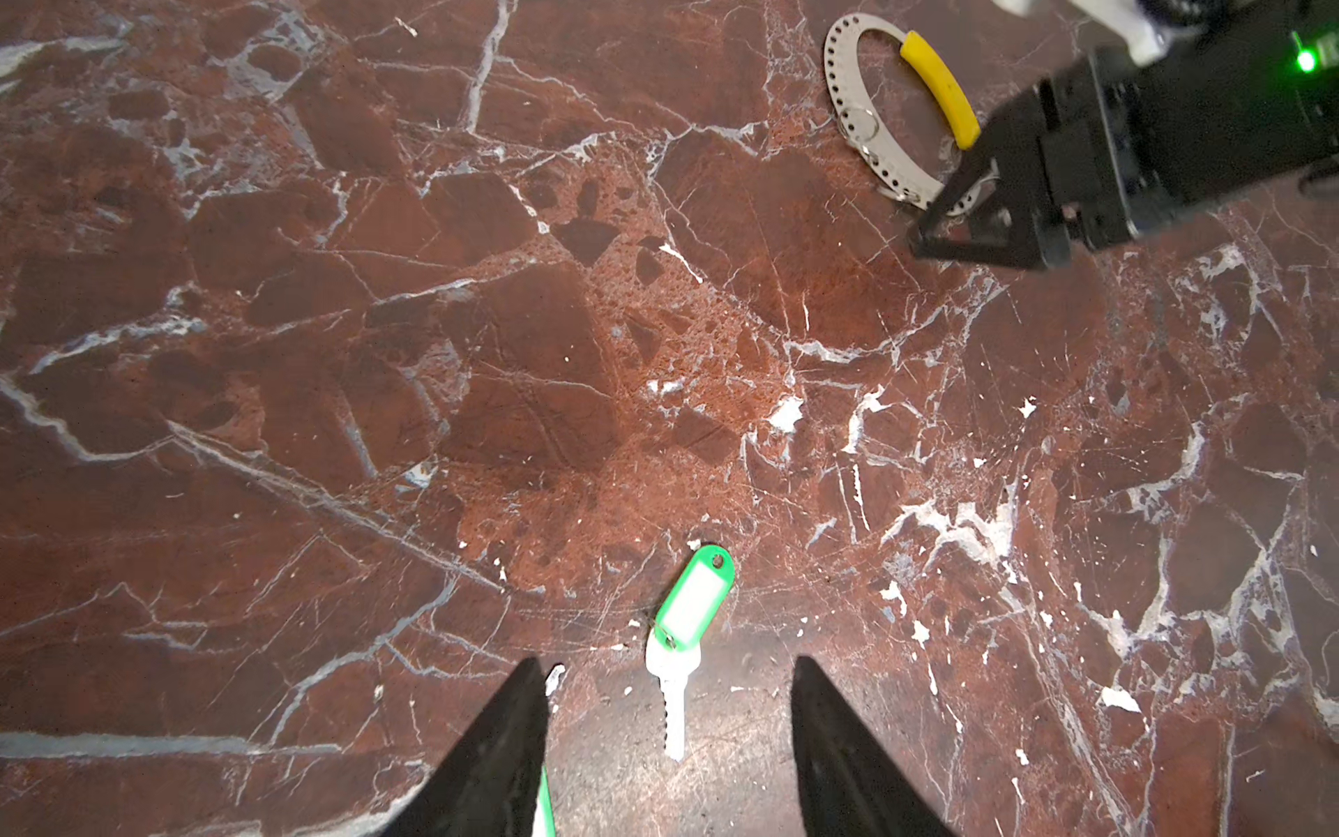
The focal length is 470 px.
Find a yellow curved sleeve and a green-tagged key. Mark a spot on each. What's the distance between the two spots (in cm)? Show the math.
Yellow curved sleeve: at (918, 54), depth ~ 29.6 cm
Green-tagged key: at (704, 585), depth ~ 21.5 cm
Offset across the image ~ 31.9 cm
Depth offset = 29.6 - 21.5 = 8.1 cm
Straight-line distance = sqrt(offset across the image**2 + depth offset**2) = sqrt(31.9**2 + 8.1**2) = 32.9 cm
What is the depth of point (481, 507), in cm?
20.2
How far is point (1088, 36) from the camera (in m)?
0.35
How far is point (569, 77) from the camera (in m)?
0.24
